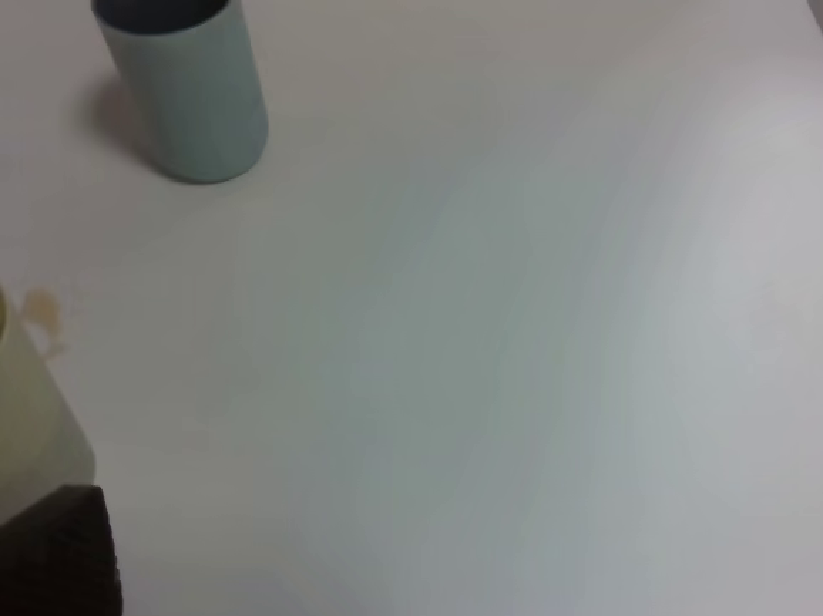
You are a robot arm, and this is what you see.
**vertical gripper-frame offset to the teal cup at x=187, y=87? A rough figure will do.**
Up by 32 mm.

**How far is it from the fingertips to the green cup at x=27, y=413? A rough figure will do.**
234 mm.

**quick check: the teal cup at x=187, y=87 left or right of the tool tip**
Left.

